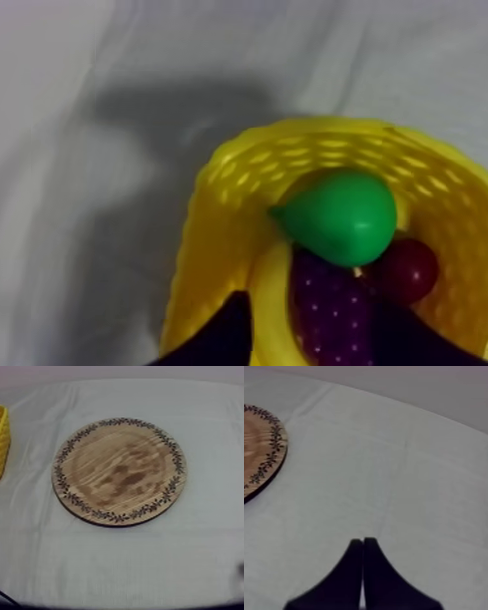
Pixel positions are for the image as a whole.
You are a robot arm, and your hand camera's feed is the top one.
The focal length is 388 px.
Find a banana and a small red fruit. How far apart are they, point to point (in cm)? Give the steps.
Banana: pixel (270, 309), depth: about 28.6 cm
Small red fruit: pixel (410, 269), depth: about 27.3 cm
Offset across the image: about 10.9 cm
Depth offset = 28.6 - 27.3 = 1.3 cm
Distance = sqrt(offset across the image^2 + depth offset^2) = sqrt(10.9^2 + 1.3^2) = 11.0 cm
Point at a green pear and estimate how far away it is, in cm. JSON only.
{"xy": [344, 214], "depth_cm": 26.3}
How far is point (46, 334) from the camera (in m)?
0.32
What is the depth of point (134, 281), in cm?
32.3
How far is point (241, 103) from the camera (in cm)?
33.2
